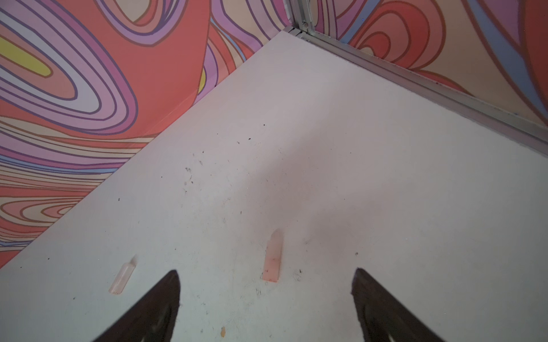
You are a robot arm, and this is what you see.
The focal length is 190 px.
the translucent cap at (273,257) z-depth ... 0.20 meters
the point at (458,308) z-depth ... 0.14 meters
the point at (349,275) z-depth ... 0.17 meters
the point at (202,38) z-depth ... 0.39 meters
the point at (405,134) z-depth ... 0.21 meters
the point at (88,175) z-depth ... 0.46 meters
